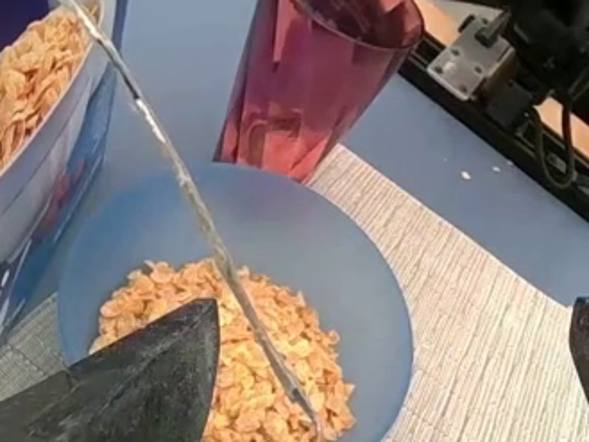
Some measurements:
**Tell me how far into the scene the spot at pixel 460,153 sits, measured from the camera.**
Roughly 21.6 inches.

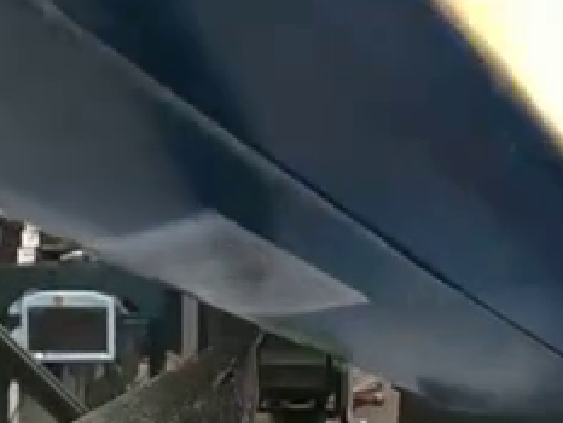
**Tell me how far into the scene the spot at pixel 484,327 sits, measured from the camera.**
Roughly 4.2 inches.

